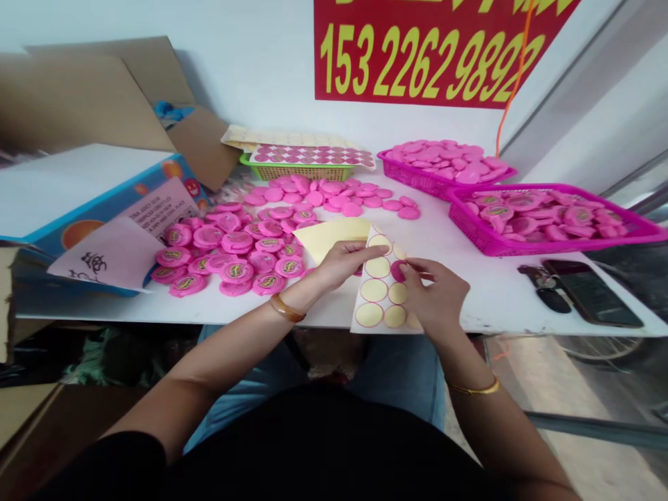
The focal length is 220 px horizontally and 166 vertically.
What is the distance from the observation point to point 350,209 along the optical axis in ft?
1.816

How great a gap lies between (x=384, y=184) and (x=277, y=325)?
0.638 metres

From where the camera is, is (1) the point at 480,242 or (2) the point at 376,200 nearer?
(1) the point at 480,242

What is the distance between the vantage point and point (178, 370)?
24.2 cm

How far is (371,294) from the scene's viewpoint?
0.299 metres

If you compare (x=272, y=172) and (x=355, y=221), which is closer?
(x=355, y=221)

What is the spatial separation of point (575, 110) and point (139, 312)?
1225 millimetres

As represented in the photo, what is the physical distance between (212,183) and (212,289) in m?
0.387

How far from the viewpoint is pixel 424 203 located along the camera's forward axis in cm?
62.2

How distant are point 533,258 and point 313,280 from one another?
50.3 centimetres

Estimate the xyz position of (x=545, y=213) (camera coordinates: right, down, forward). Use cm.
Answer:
(43.4, -10.0, 44.9)

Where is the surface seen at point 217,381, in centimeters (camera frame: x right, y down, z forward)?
(-13.3, 19.9, 25.1)

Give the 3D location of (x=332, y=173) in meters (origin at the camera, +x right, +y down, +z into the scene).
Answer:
(-0.005, -0.311, 0.661)

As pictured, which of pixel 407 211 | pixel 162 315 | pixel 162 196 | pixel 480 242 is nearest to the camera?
pixel 162 315

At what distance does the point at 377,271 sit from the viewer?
31.2 cm

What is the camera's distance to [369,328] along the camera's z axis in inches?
11.64

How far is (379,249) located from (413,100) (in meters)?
0.731

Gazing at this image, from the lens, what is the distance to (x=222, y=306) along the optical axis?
36.3 centimetres

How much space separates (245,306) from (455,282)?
0.320 meters

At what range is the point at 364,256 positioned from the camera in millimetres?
297

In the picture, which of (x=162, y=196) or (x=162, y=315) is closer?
(x=162, y=315)

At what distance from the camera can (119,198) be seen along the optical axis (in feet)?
1.068

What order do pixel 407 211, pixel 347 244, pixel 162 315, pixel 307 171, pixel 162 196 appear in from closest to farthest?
pixel 347 244
pixel 162 315
pixel 162 196
pixel 407 211
pixel 307 171
